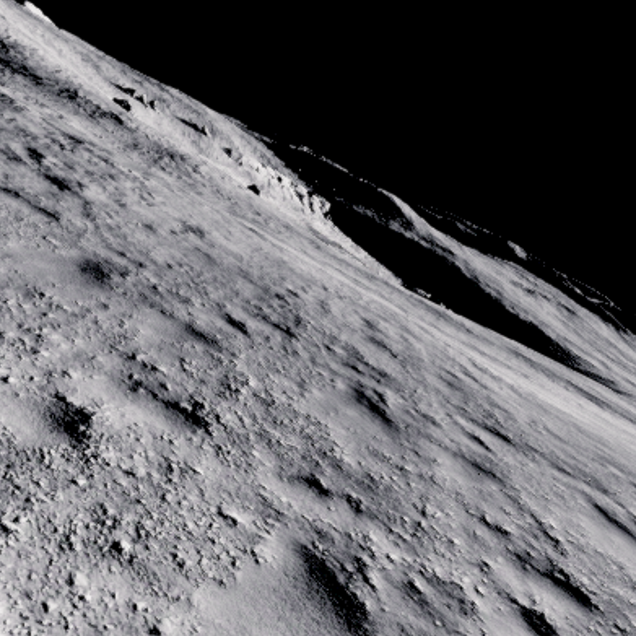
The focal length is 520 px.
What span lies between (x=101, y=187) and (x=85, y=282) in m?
6.84

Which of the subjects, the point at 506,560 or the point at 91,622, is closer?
the point at 91,622

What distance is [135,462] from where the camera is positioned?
3896 mm

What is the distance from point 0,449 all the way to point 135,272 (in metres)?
5.15

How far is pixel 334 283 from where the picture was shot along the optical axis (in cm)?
1792

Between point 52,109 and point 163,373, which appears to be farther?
point 52,109

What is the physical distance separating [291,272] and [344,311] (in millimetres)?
2562

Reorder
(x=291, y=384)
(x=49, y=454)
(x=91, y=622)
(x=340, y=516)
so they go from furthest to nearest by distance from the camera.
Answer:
1. (x=291, y=384)
2. (x=340, y=516)
3. (x=49, y=454)
4. (x=91, y=622)

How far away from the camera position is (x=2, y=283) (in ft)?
19.7

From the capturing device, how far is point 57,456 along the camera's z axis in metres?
3.63

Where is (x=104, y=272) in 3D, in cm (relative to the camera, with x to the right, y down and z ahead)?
(-284, -53, 776)

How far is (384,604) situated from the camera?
3.38 metres

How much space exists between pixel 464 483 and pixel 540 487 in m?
1.84

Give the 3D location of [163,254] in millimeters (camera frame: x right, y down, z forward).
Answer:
(-2684, -1026, 10101)

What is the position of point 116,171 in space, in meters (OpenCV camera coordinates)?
(-5.63, -4.00, 16.79)

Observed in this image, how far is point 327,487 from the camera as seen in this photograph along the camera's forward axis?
15.3ft

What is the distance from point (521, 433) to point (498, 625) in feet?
20.8

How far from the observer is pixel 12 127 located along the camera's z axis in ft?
49.0

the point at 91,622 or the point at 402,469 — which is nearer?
the point at 91,622

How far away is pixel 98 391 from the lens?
15.4 feet

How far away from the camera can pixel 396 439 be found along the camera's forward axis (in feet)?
21.1

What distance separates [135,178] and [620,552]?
1652 cm

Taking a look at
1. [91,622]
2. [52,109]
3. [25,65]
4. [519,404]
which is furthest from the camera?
[25,65]
